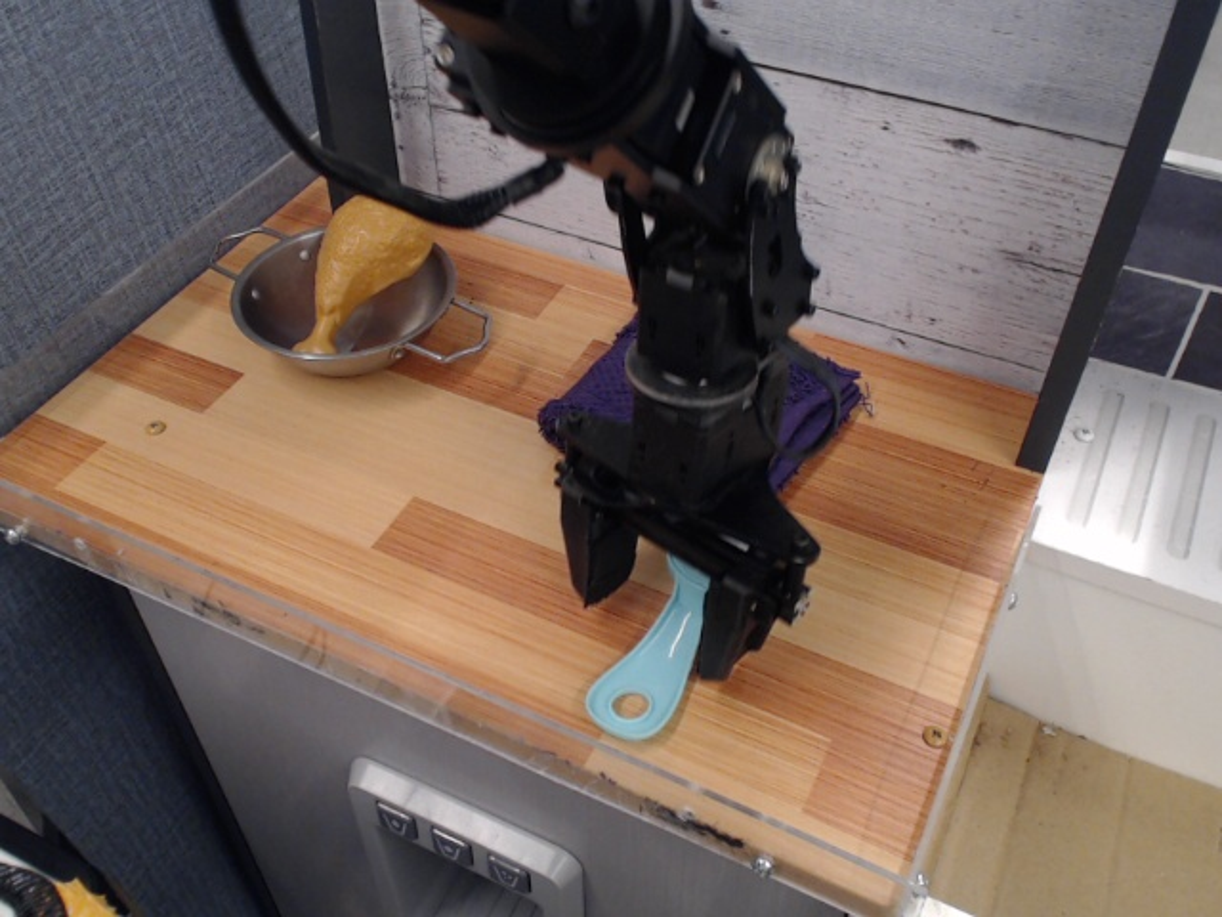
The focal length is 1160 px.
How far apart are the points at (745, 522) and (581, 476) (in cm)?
6.6
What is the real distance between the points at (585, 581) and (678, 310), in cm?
12.6
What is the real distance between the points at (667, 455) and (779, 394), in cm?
4.4
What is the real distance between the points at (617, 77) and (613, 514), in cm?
19.6
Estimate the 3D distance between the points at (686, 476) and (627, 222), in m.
0.080
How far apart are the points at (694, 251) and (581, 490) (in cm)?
9.9
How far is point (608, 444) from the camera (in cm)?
38.7
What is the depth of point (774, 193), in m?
0.303
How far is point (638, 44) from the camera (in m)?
0.226
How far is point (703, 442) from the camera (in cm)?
34.5
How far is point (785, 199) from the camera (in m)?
0.305
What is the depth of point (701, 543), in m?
0.376
